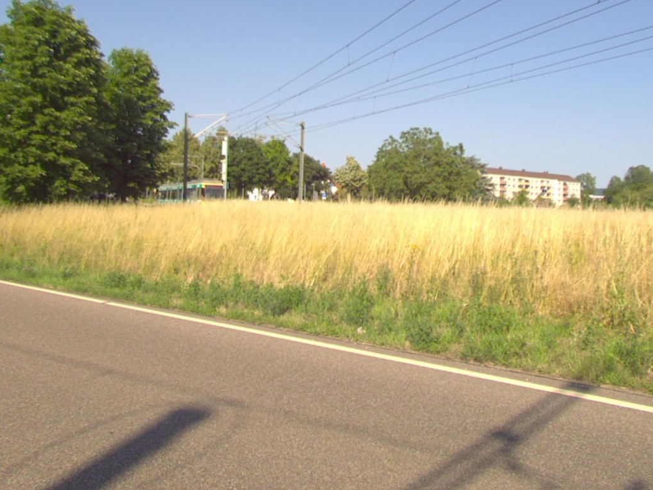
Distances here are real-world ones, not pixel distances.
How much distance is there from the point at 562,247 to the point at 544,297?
1.68 metres

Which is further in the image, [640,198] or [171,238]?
[171,238]

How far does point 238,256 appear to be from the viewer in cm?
1111

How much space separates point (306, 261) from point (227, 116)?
36096 mm

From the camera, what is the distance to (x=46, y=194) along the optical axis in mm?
30603

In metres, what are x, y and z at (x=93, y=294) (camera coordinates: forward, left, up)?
(10.21, 3.74, -0.77)

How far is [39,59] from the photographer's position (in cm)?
2870

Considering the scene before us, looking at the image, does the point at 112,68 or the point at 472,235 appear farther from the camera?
the point at 112,68

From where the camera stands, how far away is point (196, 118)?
43818 millimetres

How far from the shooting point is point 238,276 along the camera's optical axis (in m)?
10.5

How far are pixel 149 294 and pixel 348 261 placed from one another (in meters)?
3.09

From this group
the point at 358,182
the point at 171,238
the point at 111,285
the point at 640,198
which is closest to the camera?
the point at 640,198

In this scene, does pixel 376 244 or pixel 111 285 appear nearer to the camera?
pixel 376 244

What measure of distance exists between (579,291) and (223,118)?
39492 mm

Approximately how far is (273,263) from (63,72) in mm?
26455

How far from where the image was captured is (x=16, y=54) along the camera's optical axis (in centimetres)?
2840

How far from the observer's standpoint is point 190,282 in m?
11.1

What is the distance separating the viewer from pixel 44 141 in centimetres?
2877

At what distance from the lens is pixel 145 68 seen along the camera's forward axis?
36988 millimetres

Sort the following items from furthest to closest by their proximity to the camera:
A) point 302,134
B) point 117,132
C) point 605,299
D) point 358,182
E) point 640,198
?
point 358,182
point 302,134
point 117,132
point 640,198
point 605,299

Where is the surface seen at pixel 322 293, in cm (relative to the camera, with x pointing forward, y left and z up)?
(913, 5, -67)

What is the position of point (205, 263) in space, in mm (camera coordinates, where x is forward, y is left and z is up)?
(11170, 2136, -299)

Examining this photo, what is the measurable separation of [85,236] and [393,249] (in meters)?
8.83
